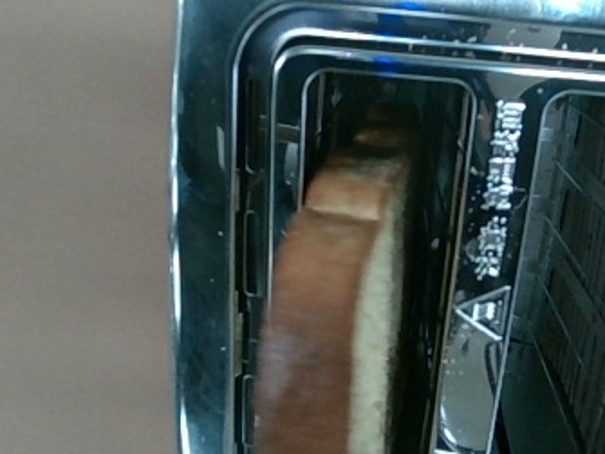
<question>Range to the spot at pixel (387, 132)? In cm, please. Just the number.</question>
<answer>16.6</answer>
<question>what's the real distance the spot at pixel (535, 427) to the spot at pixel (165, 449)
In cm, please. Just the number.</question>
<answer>25.4</answer>
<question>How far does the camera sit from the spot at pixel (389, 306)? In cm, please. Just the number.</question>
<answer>14.8</answer>
